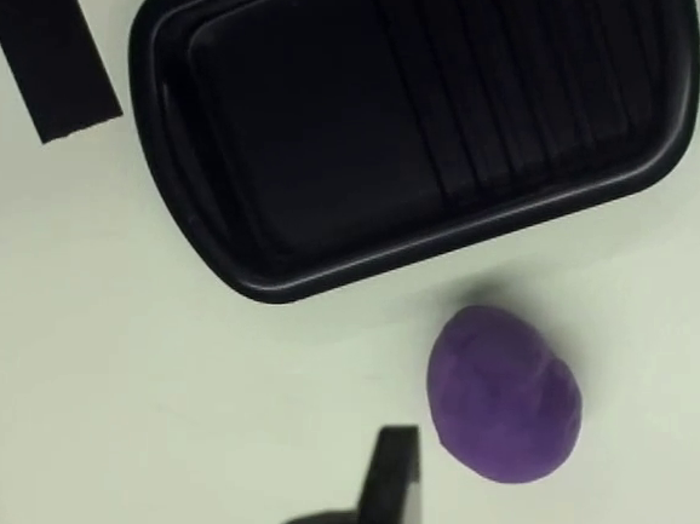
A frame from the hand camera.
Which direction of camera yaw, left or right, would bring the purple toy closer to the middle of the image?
right
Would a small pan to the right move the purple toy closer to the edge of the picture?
no
